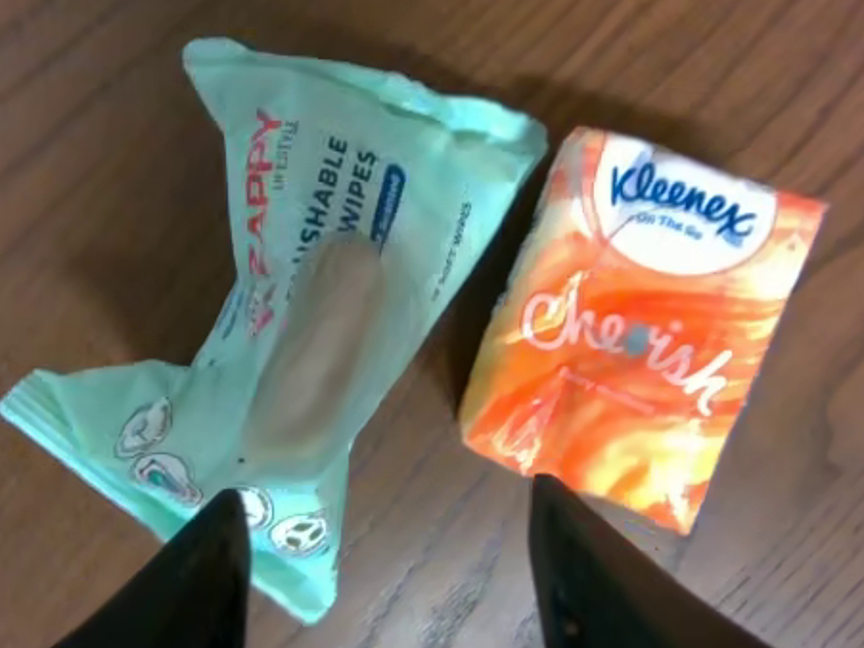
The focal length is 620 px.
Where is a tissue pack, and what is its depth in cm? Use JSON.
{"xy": [638, 323], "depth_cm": 13.4}
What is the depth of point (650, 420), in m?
0.136
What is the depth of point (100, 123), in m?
0.161
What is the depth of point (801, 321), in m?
0.156
